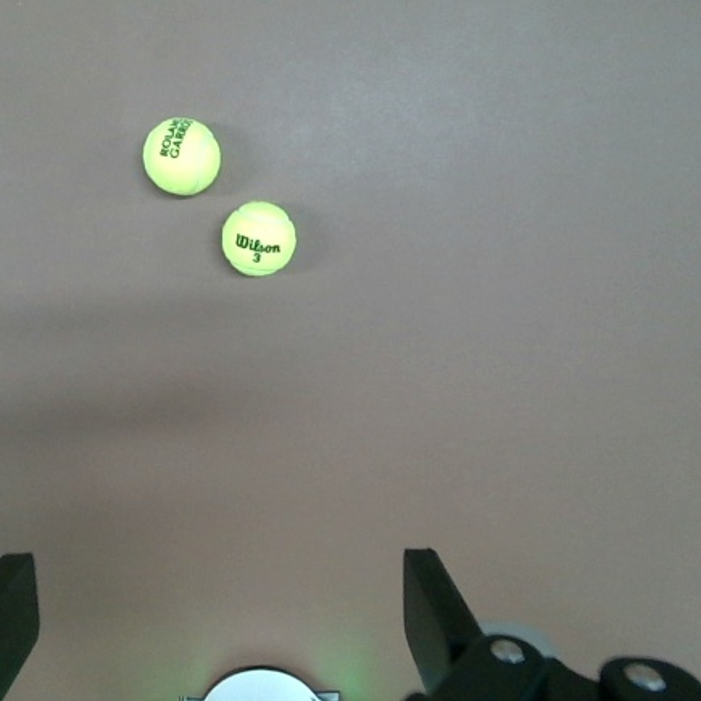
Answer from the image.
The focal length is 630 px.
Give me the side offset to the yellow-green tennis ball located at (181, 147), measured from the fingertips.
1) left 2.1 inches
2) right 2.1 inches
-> 1)
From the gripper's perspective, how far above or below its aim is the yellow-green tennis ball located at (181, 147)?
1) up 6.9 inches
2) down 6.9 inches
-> 1)
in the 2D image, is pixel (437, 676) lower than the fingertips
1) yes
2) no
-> 1)
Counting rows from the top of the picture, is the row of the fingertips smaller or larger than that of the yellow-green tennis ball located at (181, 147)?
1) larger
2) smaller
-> 1)
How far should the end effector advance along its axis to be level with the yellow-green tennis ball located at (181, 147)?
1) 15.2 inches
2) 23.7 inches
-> 1)
